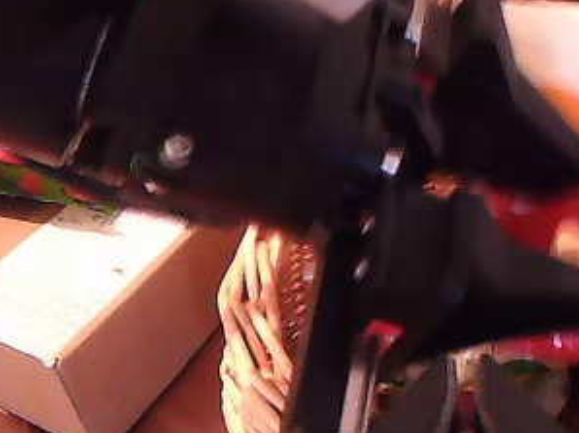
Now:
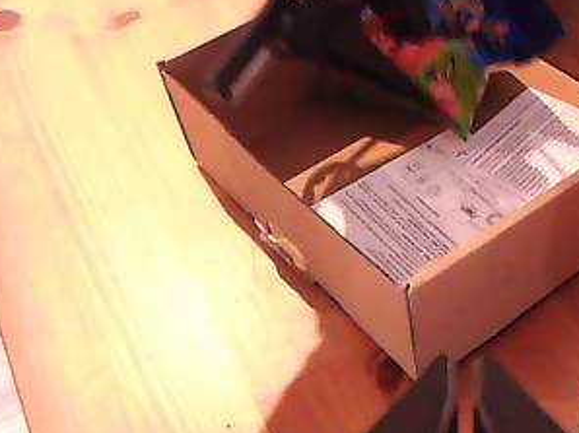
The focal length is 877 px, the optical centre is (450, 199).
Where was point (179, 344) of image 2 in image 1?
out of view
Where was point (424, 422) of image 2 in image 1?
on the gripper
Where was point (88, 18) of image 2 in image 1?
out of view
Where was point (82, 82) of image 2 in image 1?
out of view
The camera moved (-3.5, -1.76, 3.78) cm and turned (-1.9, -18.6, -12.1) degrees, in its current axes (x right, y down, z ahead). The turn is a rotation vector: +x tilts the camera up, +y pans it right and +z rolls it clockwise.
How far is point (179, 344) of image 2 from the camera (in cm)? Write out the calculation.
Same point in image 1: out of view, so can't triangulate
Depth: about 40.2 cm
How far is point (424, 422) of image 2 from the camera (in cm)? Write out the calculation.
Same point in image 1: it moves with the camera, so can't triangulate
Depth: about 10.7 cm
